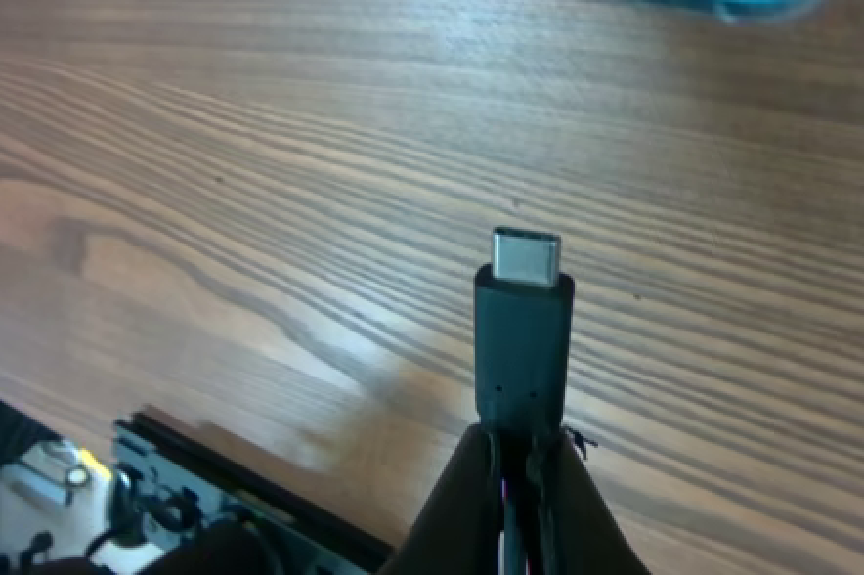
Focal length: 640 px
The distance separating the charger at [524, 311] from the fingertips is 2.6 centimetres.
